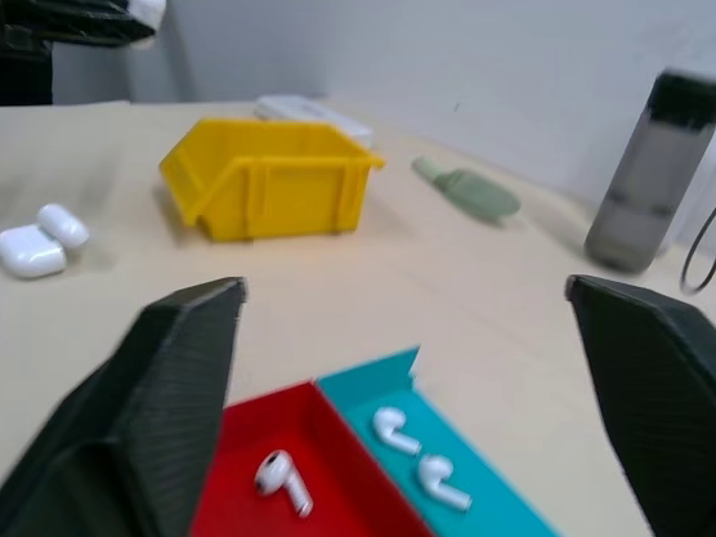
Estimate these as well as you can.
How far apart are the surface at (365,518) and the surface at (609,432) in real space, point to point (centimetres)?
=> 17.4 centimetres
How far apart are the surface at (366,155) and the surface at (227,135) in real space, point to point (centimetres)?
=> 13.2 centimetres
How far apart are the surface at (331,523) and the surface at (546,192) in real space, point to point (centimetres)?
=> 67.4 centimetres
